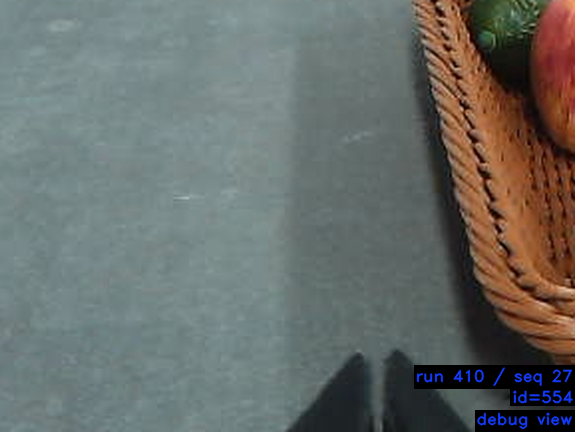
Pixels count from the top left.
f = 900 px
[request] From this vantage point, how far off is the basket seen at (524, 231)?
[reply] 25.1 cm.
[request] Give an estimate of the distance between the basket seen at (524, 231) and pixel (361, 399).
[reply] 15.5 cm.
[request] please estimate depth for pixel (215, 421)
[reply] 27.7 cm.
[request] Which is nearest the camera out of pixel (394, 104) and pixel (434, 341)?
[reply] Pixel (434, 341).
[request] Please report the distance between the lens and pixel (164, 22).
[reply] 52.9 cm.
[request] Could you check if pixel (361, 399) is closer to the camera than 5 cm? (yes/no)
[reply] No.
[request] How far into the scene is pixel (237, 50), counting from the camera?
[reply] 49.0 cm.
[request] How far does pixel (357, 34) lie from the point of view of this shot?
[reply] 49.4 cm.
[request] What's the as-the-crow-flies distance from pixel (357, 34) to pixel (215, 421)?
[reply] 27.7 cm.
